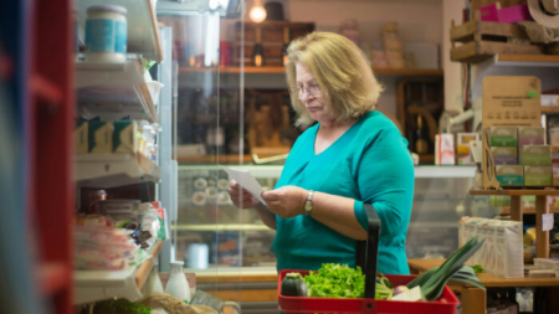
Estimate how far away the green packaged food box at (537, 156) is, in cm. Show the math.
Edge pixels: (519, 155), (550, 155)
Actual span ≈ 19.5 cm
Apparent span = 550 - 519 = 31 px
Focal length ≈ 530 px
Distance from the camera = focal length × actual span / apparent span = 530 × 19.5 / 31 = 333.4 cm
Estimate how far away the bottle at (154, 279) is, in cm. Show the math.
Edge pixels: (154, 264), (154, 292)
Actual span ≈ 10.4 cm
Apparent span = 292 - 264 = 28 px
Distance from the camera = focal length × actual span / apparent span = 530 × 10.4 / 28 = 196.9 cm
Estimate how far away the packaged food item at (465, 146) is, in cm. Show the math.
Edge pixels: (467, 132), (467, 164)
Actual span ≈ 23.7 cm
Apparent span = 164 - 132 = 32 px
Distance from the camera = focal length × actual span / apparent span = 530 × 23.7 / 32 = 392.5 cm
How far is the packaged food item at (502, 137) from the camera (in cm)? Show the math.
Edge pixels: (488, 137), (517, 137)
Actual span ≈ 18.1 cm
Apparent span = 517 - 488 = 29 px
Distance from the camera = focal length × actual span / apparent span = 530 × 18.1 / 29 = 330.8 cm
